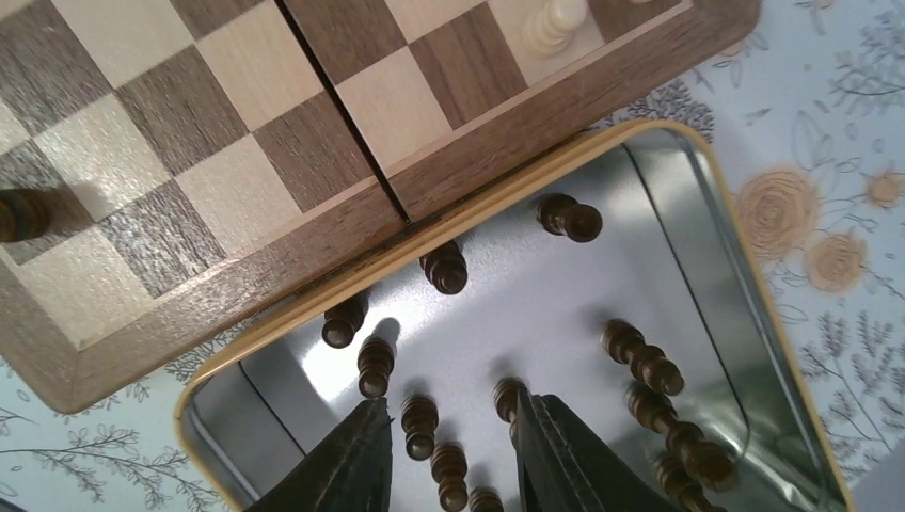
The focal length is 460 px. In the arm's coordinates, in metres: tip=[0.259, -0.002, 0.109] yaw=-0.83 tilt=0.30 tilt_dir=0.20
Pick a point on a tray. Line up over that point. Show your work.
Tray: at (664, 274)
Going straight down, the gripper lands at: (429, 300)
Offset right in the picture ≈ 0.101 m
Offset up in the picture ≈ 0.007 m
Picture right, in the arm's axes = (cos(yaw), sin(yaw)) = (cos(-0.83), sin(-0.83)) = (0.675, -0.738)
Picture up, in the arm's axes = (-sin(yaw), cos(yaw)) = (0.738, 0.675)
Move = offset right · picture right + offset up · picture up = 0.101 · (0.675, -0.738) + 0.007 · (0.738, 0.675) = (0.073, -0.070) m
New position = tip + move = (0.259, -0.002) + (0.073, -0.070) = (0.332, -0.072) m
Distance to move = √(0.073² + (-0.070)²) = 0.101 m
Lined up to begin with (within 0.02 m)? 0.101 ≥ 0.02, so no
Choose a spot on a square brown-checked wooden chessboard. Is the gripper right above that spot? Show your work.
Square brown-checked wooden chessboard: at (177, 138)
Going straight down, the gripper lands at: (429, 300)
Offset right in the picture ≈ -0.082 m
Offset up in the picture ≈ 0.064 m
Picture right, in the arm's axes = (cos(yaw), sin(yaw)) = (cos(-0.83), sin(-0.83)) = (0.675, -0.738)
Picture up, in the arm's axes = (-sin(yaw), cos(yaw)) = (0.738, 0.675)
Move = offset right · picture right + offset up · picture up = -0.082 · (0.675, -0.738) + 0.064 · (0.738, 0.675) = (-0.008, 0.104) m
New position = tip + move = (0.259, -0.002) + (-0.008, 0.104) = (0.251, 0.102) m
Distance to move = √((-0.008)² + 0.104²) = 0.104 m
Lined up (within 0.02 m)? 0.104 ≥ 0.02, so no
